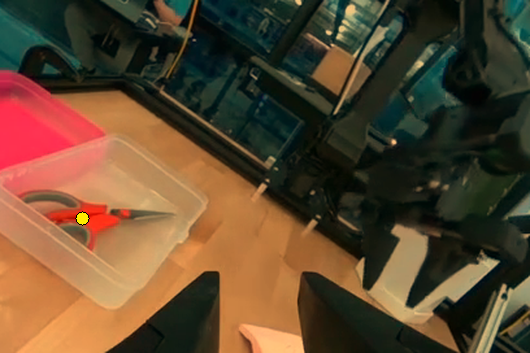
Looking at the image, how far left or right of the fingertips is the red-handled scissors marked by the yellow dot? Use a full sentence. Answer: The lateral offset of the red-handled scissors marked by the yellow dot from the gripper fingertips is 13.3 centimeters left.
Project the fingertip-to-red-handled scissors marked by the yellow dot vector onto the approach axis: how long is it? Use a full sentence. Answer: The forward distance from the fingertips along the gripper's pointing direction to the red-handled scissors marked by the yellow dot is 25.2 centimeters.
